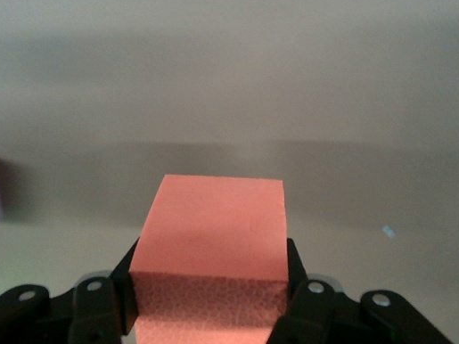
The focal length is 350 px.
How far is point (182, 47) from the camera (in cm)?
22.8
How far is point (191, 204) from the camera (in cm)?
14.5
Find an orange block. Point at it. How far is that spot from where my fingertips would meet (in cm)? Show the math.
Where the fingertips would meet: pixel (215, 264), depth ≈ 16.4 cm
Orange block: pixel (209, 267), depth ≈ 11.6 cm
Forward = object depth - fingertip depth = 11.6 - 16.4 = -4.8 cm
Right of the fingertips ≈ 0.1 cm
Down from the fingertips ≈ -1.7 cm
Straight-line distance = √(forward² + right² + down²) = √((-4.8)² + 0.1² + (-1.7)²) = 5.1 cm
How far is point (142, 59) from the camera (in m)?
0.232
